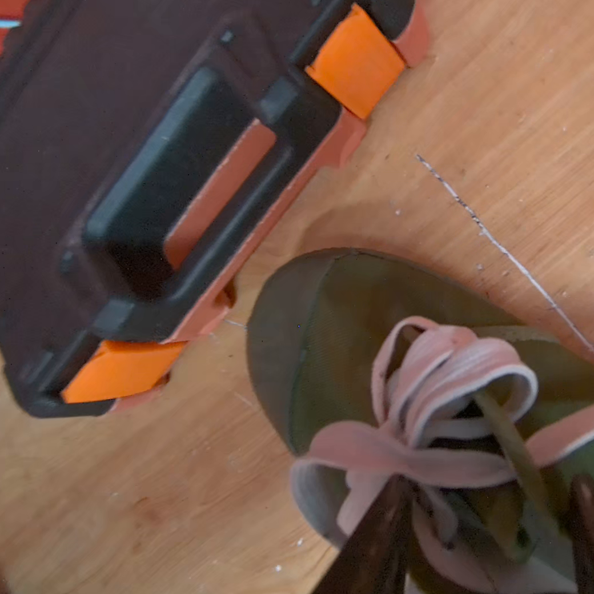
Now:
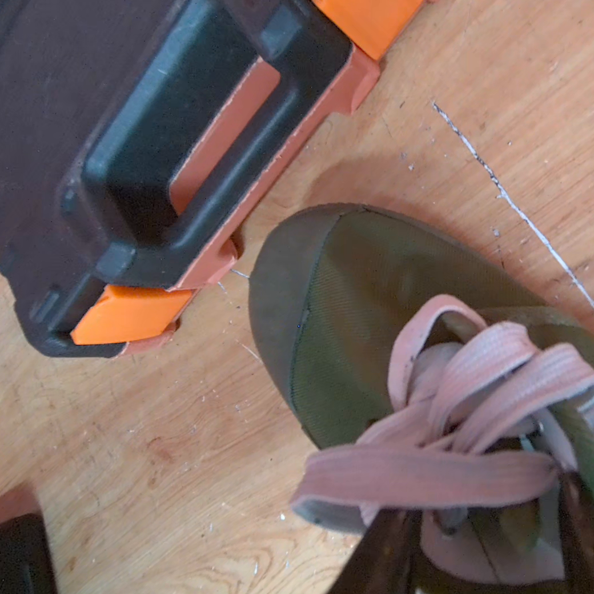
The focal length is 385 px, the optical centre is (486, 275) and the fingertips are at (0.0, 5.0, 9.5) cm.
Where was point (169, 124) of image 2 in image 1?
[168, 184]
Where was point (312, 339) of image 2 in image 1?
[309, 377]
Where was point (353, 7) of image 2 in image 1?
[343, 75]
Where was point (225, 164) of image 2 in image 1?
[222, 219]
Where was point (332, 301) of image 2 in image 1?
[328, 339]
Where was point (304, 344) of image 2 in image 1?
[302, 383]
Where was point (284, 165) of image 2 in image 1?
[277, 217]
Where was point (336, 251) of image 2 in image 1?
[331, 291]
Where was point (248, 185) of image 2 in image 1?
[244, 237]
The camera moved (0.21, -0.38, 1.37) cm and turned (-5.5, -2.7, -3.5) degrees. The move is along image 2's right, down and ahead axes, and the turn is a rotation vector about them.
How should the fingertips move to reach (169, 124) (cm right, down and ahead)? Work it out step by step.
Match in image 1: (168, 184)
Lens distortion: small
Without the rotation = (168, 184) rotated by (5.5, 2.7, 3.5) degrees = (196, 129)
Parallax in x = 196 - 169 = 27 px
Pixels from centre = 196 - 486 = -290 px
Depth = (focal length × move right - pixels from centre × move ahead) / parallax = (385 × 0.21 - (-290) × 1.37) / 27 = (80.85 - (-397.3)) / 27 = 478.15 / 27 = 17.7 cm
Right of the camera ≈ -14.7 cm
Down from the camera ≈ -6.5 cm
From the fingertips = (right, down, depth) - fingertips = (-14.7, -6.5, 17.7) - (0.0, 5.0, 9.5) = (-14.7, -11.5, 8.2) cm
Between the fingers? no
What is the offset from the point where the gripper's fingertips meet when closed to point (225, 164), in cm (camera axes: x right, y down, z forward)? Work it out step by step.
Match in image 1: (222, 219)
Lens distortion: small
Without the rotation = (222, 219) rotated by (5.5, 2.7, 3.5) degrees = (248, 167)
Parallax in x = 248 - 225 = 23 px
Pixels from centre = 248 - 486 = -238 px
Depth = (focal length × move right - pixels from centre × move ahead) / parallax = (385 × 0.21 - (-238) × 1.37) / 23 = (80.85 - (-326.06)) / 23 = 406.91 / 23 = 17.7 cm
Right of the camera ≈ -12.1 cm
Down from the camera ≈ -4.8 cm
From the fingertips = (right, down, depth) - fingertips = (-12.1, -4.8, 17.7) - (0.0, 5.0, 9.5) = (-12.1, -9.8, 8.2) cm
Between the fingers? no
